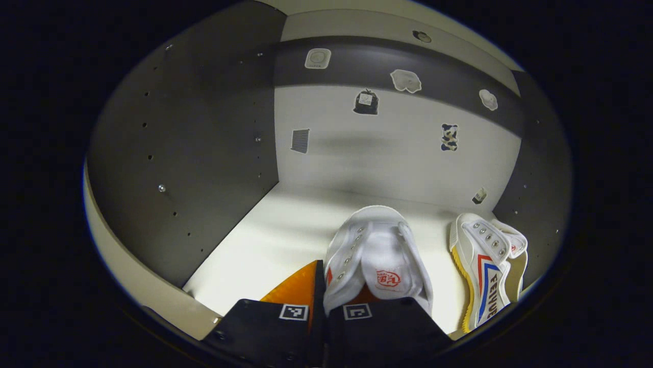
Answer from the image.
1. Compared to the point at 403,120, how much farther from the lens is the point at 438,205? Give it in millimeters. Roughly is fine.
~73mm.
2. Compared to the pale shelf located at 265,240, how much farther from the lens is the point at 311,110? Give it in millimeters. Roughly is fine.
~37mm.
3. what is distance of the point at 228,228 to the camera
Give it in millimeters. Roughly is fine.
~187mm.
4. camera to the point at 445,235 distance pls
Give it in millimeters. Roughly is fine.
~198mm.
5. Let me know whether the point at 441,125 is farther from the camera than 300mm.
No.
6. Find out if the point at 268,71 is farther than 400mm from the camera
No.
